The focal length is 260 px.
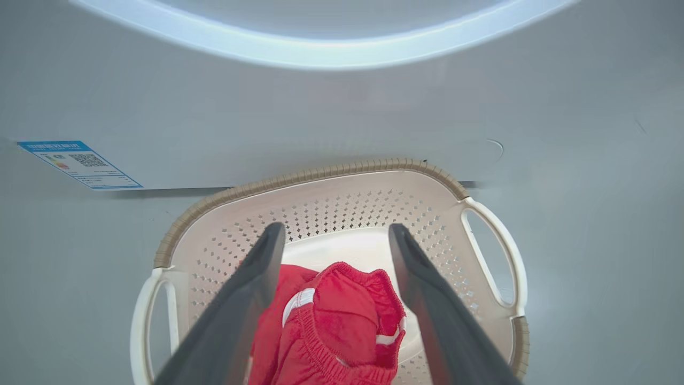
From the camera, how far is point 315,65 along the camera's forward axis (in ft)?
0.620

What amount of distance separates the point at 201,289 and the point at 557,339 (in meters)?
0.431

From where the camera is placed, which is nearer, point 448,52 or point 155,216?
point 448,52

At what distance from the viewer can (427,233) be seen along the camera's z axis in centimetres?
28.5

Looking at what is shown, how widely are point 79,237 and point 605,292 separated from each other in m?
0.717

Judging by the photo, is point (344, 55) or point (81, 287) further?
point (81, 287)

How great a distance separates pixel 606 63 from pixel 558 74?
0.039 meters

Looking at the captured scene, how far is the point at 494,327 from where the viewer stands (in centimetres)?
20.7

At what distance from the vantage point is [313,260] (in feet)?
1.062

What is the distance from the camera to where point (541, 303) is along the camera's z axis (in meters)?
0.343

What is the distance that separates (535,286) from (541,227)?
9.4 centimetres

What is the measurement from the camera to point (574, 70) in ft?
0.709

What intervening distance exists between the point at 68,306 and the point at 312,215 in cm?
29.8

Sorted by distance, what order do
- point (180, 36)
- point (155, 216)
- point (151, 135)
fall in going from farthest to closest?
1. point (155, 216)
2. point (151, 135)
3. point (180, 36)

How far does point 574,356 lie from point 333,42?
46.0 centimetres

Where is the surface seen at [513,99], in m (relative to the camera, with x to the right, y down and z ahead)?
(0.165, -0.087, 0.248)

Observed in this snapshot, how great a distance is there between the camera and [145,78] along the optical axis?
0.598ft

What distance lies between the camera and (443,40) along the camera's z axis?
18.0 centimetres

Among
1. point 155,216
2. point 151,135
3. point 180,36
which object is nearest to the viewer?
point 180,36

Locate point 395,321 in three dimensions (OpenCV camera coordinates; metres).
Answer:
(0.051, 0.126, 0.250)

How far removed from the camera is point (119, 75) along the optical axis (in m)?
0.178

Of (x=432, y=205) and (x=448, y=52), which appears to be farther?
(x=432, y=205)

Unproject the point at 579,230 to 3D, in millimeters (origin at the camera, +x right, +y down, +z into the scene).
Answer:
(374, 64, 401)
